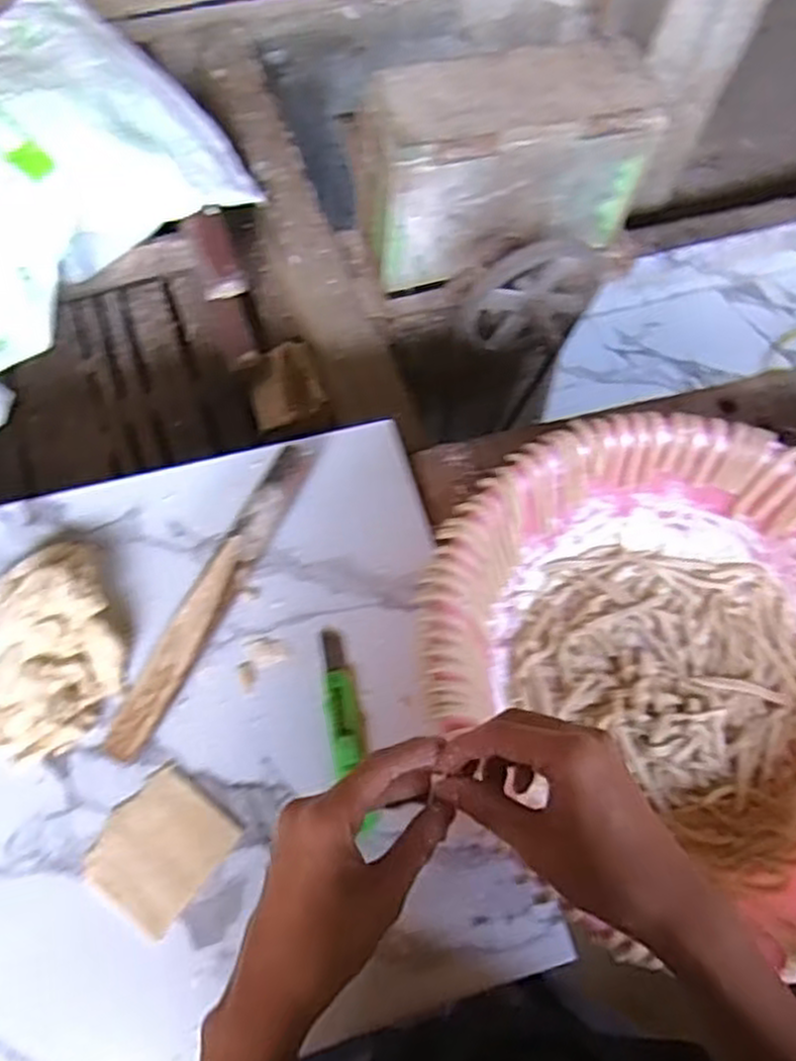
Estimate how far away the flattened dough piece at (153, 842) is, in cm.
60.7
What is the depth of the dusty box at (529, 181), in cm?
101.9
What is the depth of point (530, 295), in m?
1.058
